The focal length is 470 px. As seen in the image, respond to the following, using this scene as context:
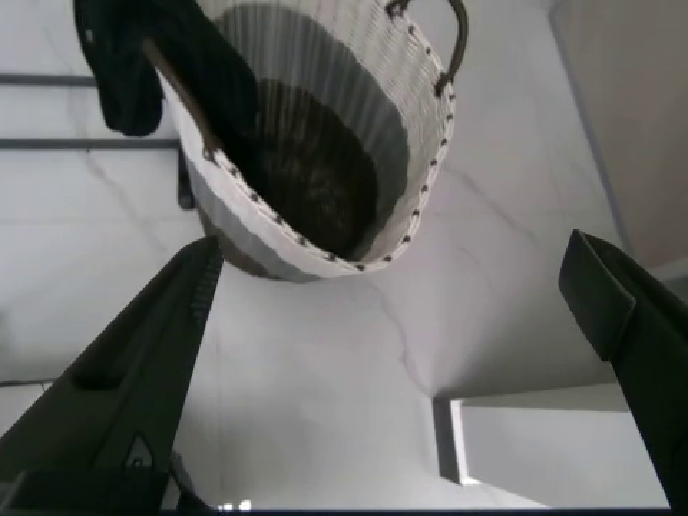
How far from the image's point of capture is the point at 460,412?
0.826 m

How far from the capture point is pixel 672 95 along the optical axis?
3.267 ft

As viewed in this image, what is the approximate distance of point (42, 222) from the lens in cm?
88.2

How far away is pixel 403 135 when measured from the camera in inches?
28.68

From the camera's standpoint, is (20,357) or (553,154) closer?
(20,357)

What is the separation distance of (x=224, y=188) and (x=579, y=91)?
43.04 inches

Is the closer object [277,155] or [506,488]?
[506,488]

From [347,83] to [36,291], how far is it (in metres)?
0.671

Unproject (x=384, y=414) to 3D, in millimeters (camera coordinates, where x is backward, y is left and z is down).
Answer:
(-911, -81, 310)

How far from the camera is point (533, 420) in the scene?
62.5cm

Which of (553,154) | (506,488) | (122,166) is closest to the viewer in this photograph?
(506,488)

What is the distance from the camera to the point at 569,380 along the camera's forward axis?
1004 millimetres

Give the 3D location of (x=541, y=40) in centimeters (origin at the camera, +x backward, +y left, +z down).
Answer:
(-128.8, -55.9, -61.6)

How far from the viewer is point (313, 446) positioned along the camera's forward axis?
2.857 feet

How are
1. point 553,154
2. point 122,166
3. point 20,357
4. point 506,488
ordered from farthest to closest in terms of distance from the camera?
point 553,154, point 122,166, point 20,357, point 506,488

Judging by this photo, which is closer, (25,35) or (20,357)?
(20,357)

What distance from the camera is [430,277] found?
3.301 feet

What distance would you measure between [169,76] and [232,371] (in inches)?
22.65

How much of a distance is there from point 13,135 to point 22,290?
12.30 inches

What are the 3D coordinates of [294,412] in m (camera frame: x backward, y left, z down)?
(-0.880, 0.093, 0.292)

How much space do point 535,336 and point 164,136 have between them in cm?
90.6

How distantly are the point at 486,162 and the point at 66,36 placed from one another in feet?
3.205

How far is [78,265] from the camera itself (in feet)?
2.871
